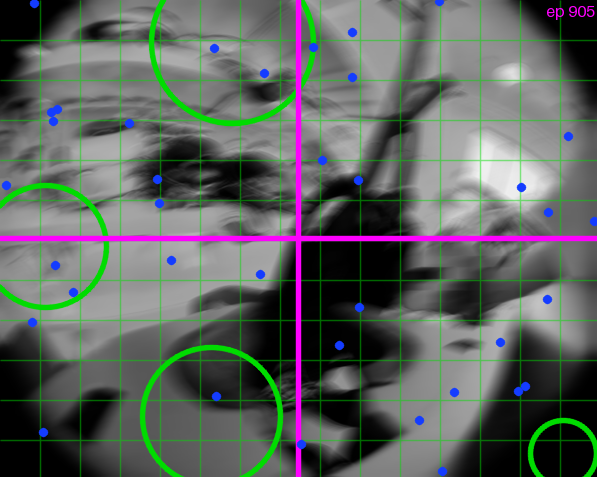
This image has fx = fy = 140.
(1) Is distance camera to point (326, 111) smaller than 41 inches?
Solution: yes
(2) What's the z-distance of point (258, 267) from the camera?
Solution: That's 39.9 inches.
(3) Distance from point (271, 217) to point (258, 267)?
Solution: They're about 20.0 inches apart.
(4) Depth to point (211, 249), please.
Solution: Approximately 37.4 inches.
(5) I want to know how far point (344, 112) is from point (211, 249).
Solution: Best guess: 67.2 inches.
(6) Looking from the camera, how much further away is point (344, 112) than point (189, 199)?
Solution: Close to 25.1 inches.
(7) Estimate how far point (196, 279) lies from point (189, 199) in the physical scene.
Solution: It's about 20.7 inches.
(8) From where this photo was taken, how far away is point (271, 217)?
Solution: Approximately 25.7 inches.
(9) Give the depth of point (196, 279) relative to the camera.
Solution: 28.1 inches.
